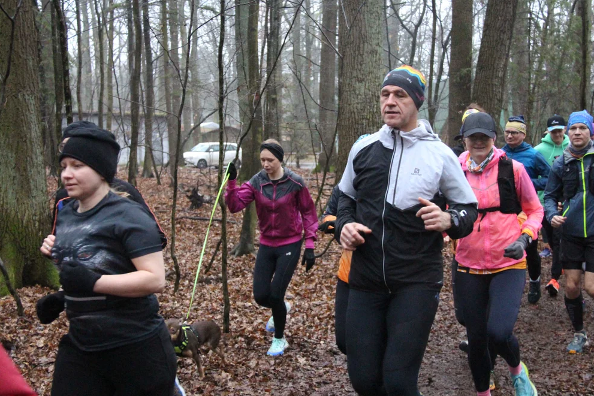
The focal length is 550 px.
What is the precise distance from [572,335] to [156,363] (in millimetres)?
5276

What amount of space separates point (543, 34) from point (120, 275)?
63.1 feet

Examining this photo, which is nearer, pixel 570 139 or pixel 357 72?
pixel 570 139

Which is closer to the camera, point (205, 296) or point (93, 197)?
point (93, 197)

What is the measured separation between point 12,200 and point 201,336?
12.4 ft

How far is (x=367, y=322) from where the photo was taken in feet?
10.2

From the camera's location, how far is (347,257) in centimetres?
450

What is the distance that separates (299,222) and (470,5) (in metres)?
9.78

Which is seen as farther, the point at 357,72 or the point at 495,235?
the point at 357,72

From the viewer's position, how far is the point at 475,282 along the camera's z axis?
430 centimetres

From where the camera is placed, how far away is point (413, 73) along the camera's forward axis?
126 inches

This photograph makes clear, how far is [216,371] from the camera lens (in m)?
5.49

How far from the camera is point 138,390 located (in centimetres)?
283

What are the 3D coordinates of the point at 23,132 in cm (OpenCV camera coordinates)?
(-359, -86, 734)

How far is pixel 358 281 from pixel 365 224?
0.33 metres

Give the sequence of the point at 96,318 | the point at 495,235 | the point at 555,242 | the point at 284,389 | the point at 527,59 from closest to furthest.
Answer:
the point at 96,318 → the point at 495,235 → the point at 284,389 → the point at 555,242 → the point at 527,59

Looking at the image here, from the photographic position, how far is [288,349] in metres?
6.10

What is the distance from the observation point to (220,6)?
20.5 ft

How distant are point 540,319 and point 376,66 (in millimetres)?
4746

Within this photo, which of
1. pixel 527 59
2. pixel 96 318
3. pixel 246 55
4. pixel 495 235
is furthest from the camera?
pixel 527 59

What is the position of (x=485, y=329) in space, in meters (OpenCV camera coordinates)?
(1.41, 0.98, 4.12)

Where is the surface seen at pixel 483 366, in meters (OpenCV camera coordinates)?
(1.40, 1.26, 4.14)

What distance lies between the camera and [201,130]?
42.2 m
